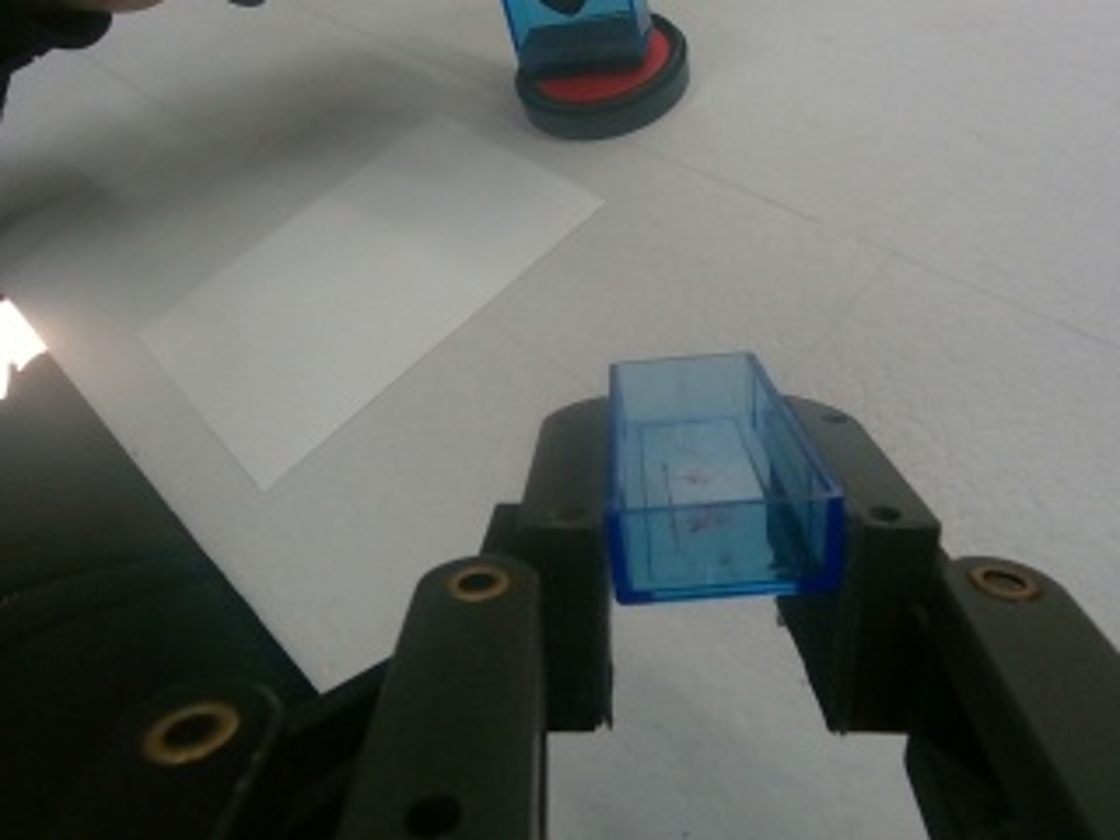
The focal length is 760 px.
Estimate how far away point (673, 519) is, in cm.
7.9
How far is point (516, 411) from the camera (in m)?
0.227
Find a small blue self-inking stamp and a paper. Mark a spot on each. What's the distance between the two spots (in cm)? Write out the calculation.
Small blue self-inking stamp: pixel (603, 50), depth ≈ 28.2 cm
Paper: pixel (302, 327), depth ≈ 26.5 cm
Gap in the image plane ≈ 14.8 cm
Depth gap = 28.2 - 26.5 = 1.7 cm
Straight-line distance = √(gap in the image plane² + depth gap²) = √(14.8² + 1.7²) = 14.9 cm
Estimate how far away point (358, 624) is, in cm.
19.9
